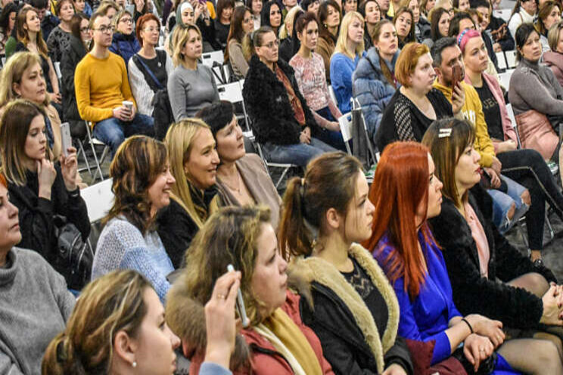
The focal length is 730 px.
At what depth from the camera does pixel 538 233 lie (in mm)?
4246

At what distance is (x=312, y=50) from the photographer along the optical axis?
19.2 ft

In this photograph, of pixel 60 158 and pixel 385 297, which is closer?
pixel 385 297

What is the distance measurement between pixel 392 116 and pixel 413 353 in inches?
79.7

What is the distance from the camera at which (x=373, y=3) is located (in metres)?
6.95

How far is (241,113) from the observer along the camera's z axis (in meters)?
6.20

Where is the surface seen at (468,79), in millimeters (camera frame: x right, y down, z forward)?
(1202, -692, 4715)

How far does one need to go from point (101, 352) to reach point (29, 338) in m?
0.62

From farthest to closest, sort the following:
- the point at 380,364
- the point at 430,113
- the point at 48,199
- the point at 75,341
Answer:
the point at 430,113 > the point at 48,199 > the point at 380,364 > the point at 75,341

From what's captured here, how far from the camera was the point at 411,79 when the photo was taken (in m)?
4.13

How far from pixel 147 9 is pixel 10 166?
5.20m

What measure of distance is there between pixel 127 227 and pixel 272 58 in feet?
9.22

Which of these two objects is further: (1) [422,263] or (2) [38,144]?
(2) [38,144]

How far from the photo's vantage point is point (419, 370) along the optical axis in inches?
91.3

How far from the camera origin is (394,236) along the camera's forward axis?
8.18 feet

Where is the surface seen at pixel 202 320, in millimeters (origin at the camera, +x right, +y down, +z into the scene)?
(-176, 295, 1631)

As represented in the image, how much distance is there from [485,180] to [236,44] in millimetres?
3019

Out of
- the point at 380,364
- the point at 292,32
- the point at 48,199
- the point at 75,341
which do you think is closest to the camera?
the point at 75,341

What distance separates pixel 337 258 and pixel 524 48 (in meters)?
3.36

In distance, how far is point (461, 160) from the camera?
9.91 ft

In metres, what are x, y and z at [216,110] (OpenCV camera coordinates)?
(-0.29, -0.34, 3.28)

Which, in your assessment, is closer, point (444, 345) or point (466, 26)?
point (444, 345)

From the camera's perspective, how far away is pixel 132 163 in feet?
8.46
